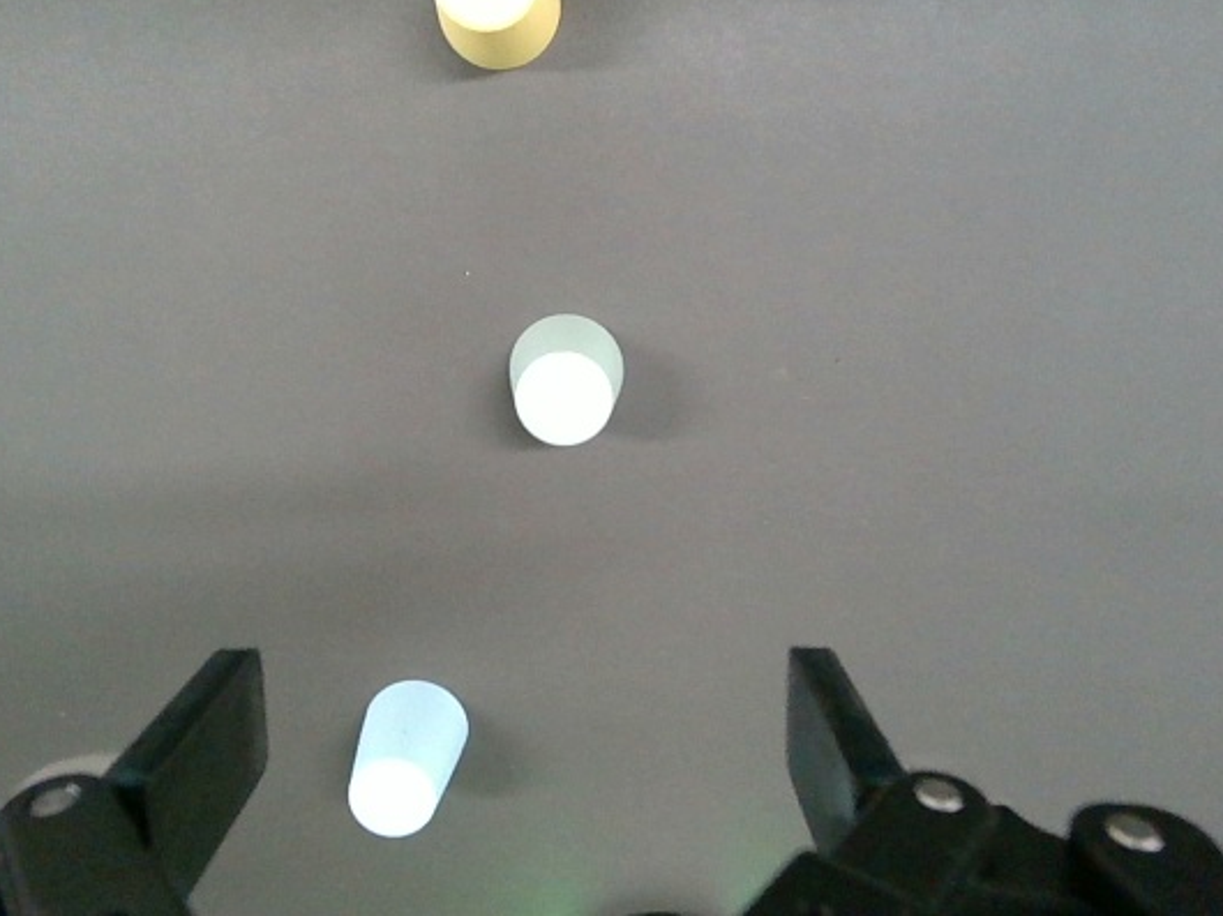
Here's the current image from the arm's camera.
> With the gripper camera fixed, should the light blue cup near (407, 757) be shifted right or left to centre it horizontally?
right
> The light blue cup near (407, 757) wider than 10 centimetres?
No.
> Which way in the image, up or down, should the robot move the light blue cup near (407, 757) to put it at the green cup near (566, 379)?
up
